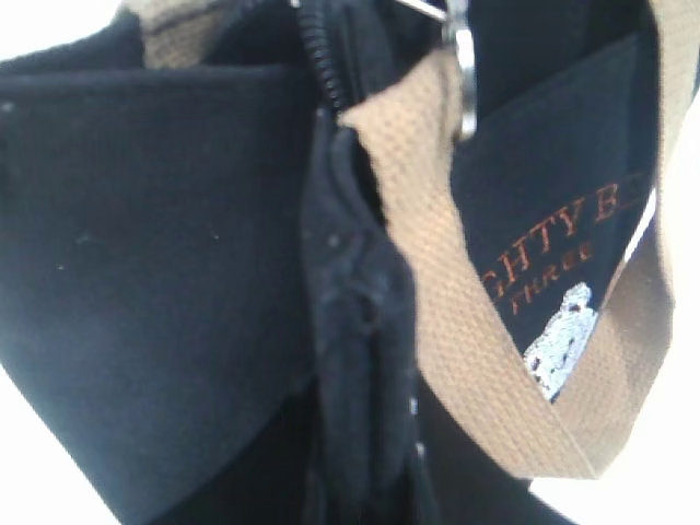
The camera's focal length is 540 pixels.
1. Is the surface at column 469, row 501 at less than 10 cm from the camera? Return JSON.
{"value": true}
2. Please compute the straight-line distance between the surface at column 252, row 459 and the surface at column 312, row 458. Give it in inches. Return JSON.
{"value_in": 0.3}
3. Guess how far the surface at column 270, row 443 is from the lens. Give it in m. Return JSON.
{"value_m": 0.080}
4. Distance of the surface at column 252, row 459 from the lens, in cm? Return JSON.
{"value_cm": 7.6}
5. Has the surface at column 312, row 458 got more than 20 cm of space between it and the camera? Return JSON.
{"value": false}
